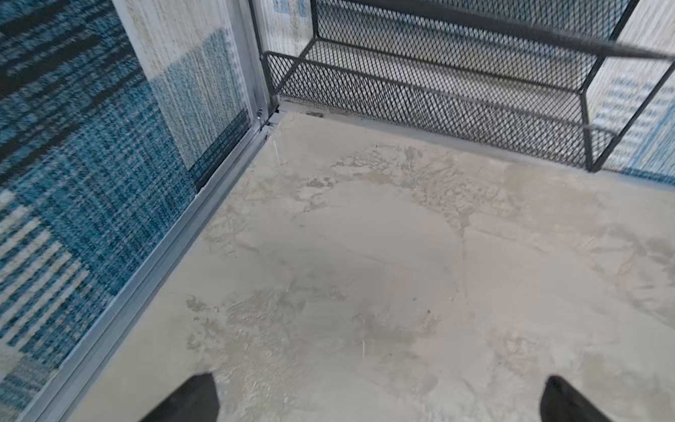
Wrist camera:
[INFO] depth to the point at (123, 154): 13.5 inches
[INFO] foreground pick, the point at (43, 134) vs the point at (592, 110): the point at (43, 134)
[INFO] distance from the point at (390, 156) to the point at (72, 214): 12.3 inches
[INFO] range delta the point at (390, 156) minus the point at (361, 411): 6.6 inches
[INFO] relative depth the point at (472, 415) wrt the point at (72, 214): -2.7 inches
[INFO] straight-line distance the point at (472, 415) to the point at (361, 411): 3.2 inches
